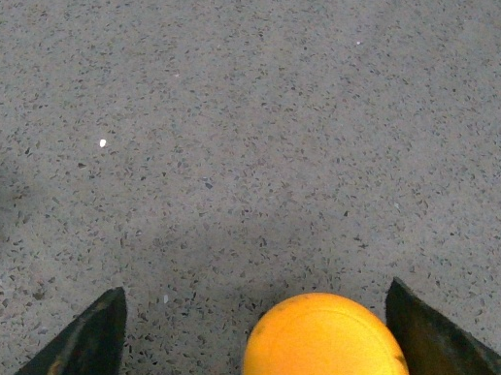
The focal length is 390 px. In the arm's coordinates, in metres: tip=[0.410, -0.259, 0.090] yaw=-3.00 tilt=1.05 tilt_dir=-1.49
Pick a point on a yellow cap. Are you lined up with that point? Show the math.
Yellow cap: at (327, 369)
Where the gripper would land, going straight down: (215, 347)
Gap right in the picture ≈ 0.013 m
Gap up in the picture ≈ -0.020 m
Picture right, in the arm's axes = (cos(yaw), sin(yaw)) = (cos(-3.00), sin(-3.00)) = (-0.990, -0.141)
Picture up, in the arm's axes = (-sin(yaw), cos(yaw)) = (0.141, -0.990)
Move = gap right × picture right + gap up × picture up = 0.013 × (-0.990, -0.141) + (-0.020) × (0.141, -0.990) = (-0.016, 0.018) m
Target = tip + move = (0.410, -0.259) + (-0.016, 0.018) = (0.394, -0.241) m
Length of the move = √((-0.016)² + 0.018²) = 0.024 m
Lined up (within 0.02 m)? 0.024 ≥ 0.02, so no
